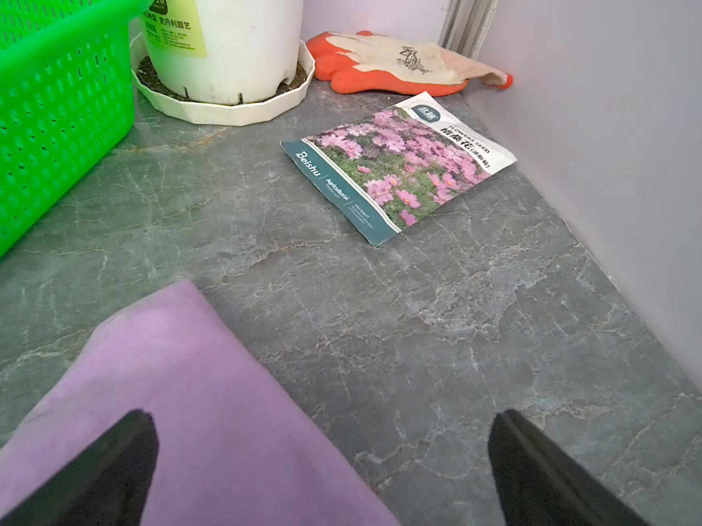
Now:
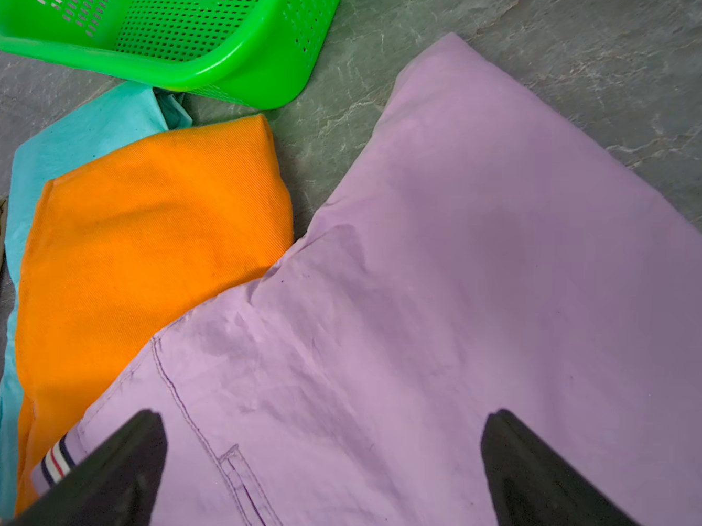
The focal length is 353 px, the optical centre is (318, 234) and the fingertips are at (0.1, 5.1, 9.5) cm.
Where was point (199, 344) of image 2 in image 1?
out of view
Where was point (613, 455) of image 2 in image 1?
out of view
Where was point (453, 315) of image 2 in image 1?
out of view
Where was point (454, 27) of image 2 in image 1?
[198, 268]
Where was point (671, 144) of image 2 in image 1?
[415, 453]
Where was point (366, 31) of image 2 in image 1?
[85, 248]
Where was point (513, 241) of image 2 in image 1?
out of view
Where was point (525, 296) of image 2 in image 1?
out of view
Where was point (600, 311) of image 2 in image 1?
out of view
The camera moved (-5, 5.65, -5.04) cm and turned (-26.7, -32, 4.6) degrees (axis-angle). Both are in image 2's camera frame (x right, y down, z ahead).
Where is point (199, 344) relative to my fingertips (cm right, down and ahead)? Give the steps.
Same point in image 1: out of view, so can't triangulate
Depth: about 21.5 cm
Right of the camera: about -7.2 cm
Down from the camera: about 6.3 cm
Offset = (right, down, depth) - fingertips = (-7.2, 6.3, 21.5) - (0.1, 5.1, 9.5) = (-7.3, 1.2, 12.0) cm
Between the fingers? no
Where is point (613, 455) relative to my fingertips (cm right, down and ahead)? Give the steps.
Same point in image 1: out of view, so can't triangulate
Depth: about 15.9 cm
Right of the camera: about 13.3 cm
Down from the camera: about 9.3 cm
Offset = (right, down, depth) - fingertips = (13.3, 9.3, 15.9) - (0.1, 5.1, 9.5) = (13.2, 4.2, 6.4) cm
Between the fingers? no
